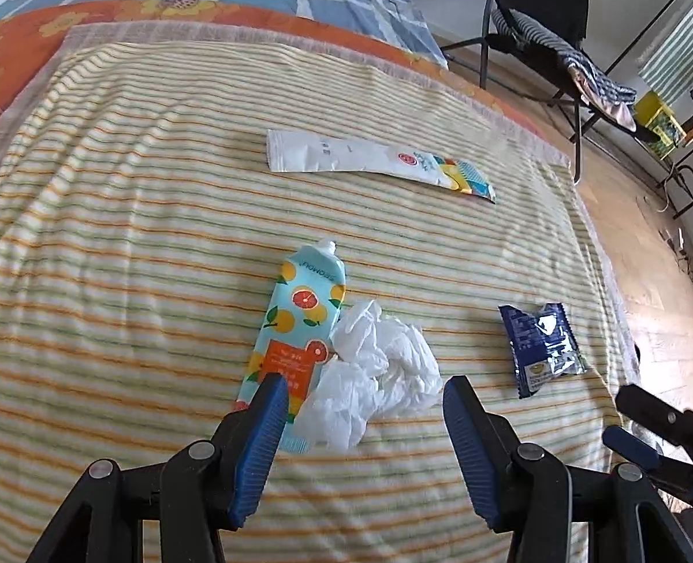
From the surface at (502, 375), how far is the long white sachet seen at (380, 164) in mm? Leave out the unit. 148
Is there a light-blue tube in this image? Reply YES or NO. YES
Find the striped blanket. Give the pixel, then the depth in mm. (131, 251), 147 mm
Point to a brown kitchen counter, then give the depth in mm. not in frame
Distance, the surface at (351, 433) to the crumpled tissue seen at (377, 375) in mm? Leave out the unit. 27
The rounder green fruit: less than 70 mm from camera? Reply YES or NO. no rounder green fruit in this image
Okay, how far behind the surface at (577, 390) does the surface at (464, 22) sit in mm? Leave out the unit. 915
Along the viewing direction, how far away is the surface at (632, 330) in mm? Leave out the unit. 798
